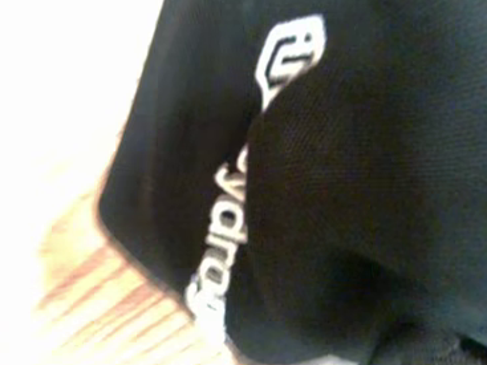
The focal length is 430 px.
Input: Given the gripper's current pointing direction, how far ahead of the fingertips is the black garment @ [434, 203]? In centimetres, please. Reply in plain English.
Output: Only counting the approach direction, the black garment @ [434, 203] is forward of the fingertip plane by 0.8 centimeters.
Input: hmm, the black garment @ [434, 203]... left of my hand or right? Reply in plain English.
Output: The side of the gripper that the black garment @ [434, 203] is on is the right.
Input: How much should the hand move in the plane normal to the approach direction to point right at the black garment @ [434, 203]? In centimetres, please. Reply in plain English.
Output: In the end effector's frame, pointing the fingers straight at the black garment @ [434, 203] calls for a shift of 5.0 centimeters to the right and 2.8 centimeters up.
